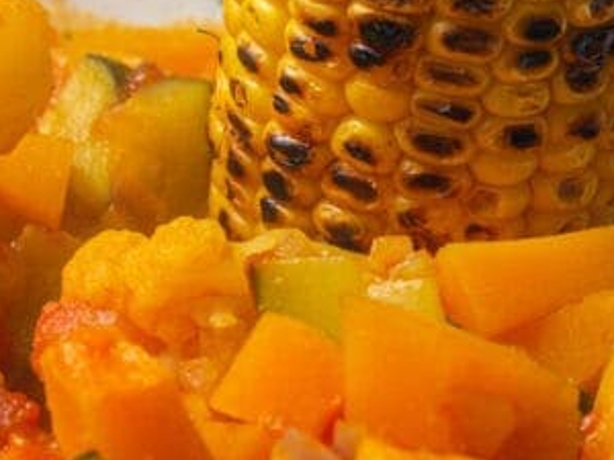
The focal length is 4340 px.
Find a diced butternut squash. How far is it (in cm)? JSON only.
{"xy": [457, 393], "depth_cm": 45.0}
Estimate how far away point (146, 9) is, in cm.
55.9
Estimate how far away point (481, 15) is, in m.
0.48
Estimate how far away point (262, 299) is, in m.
0.47
